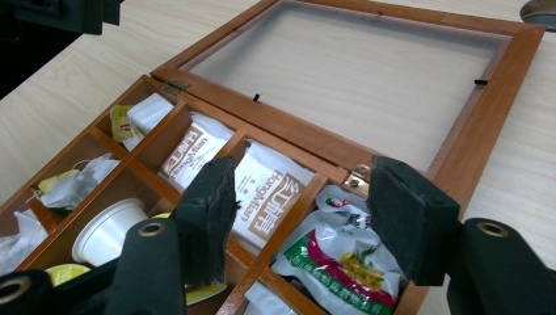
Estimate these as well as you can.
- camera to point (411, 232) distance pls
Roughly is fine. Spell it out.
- Seven centimetres
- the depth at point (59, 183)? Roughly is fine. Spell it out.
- Twenty centimetres
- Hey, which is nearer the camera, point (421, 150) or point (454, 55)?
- Point (421, 150)
